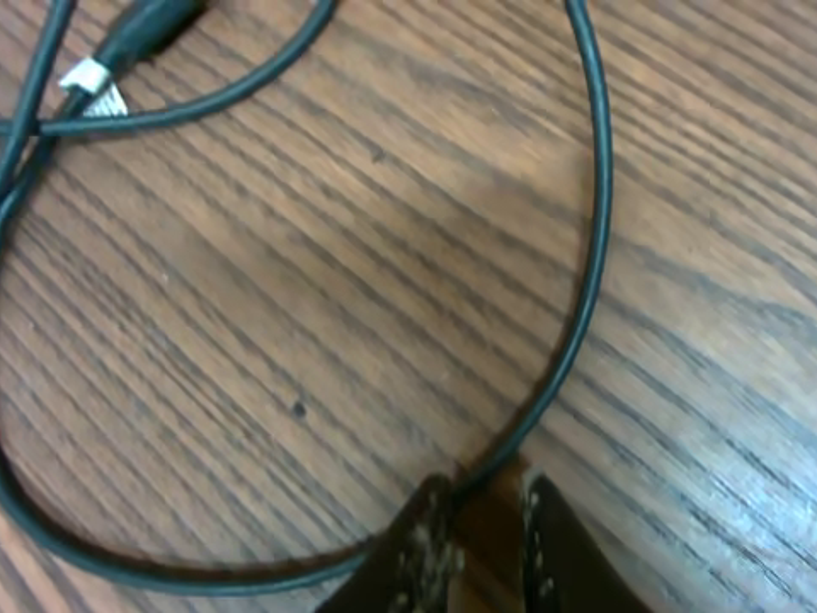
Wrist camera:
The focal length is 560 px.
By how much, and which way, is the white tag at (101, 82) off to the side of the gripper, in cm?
8.6 centimetres to the left
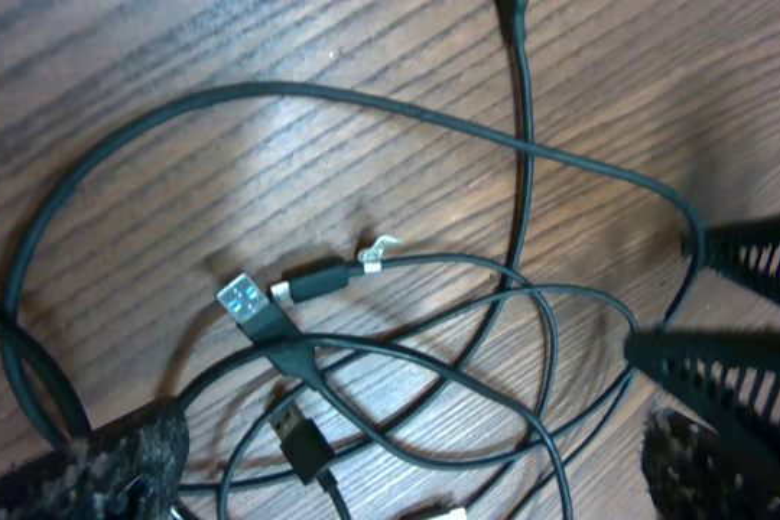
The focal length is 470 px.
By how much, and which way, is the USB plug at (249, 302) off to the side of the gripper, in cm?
5.5 centimetres to the left
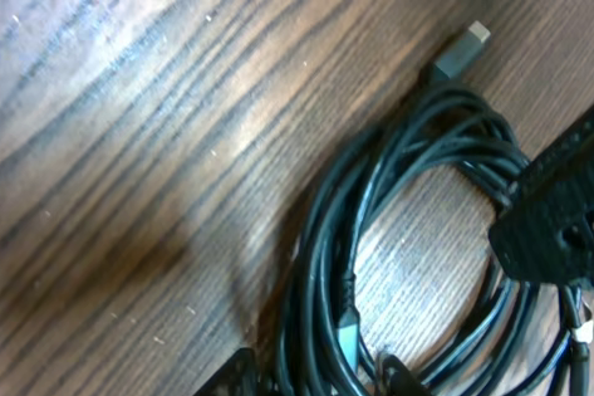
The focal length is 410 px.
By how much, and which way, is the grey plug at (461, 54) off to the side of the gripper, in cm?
5.2 centimetres to the right
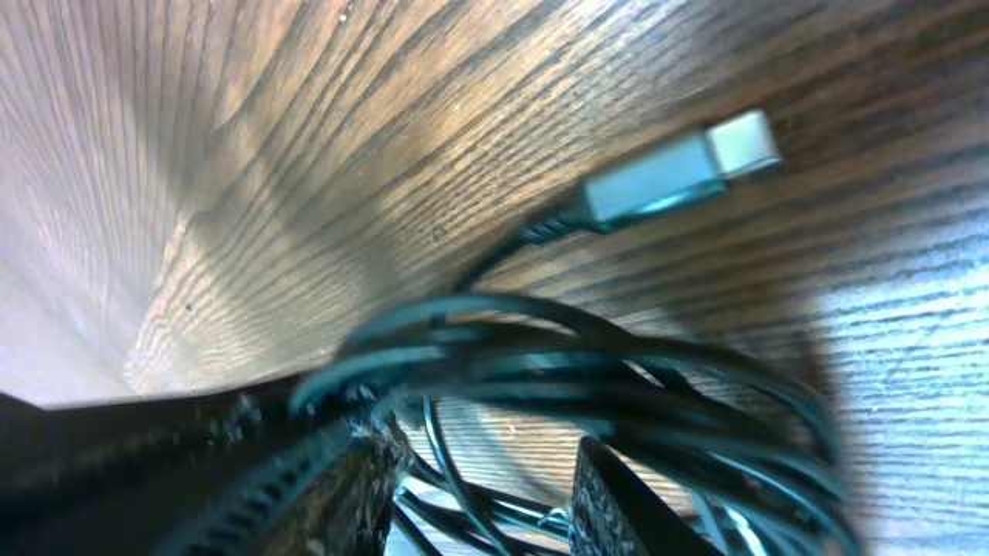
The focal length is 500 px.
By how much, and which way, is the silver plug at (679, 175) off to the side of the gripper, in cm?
3.1 centimetres to the right
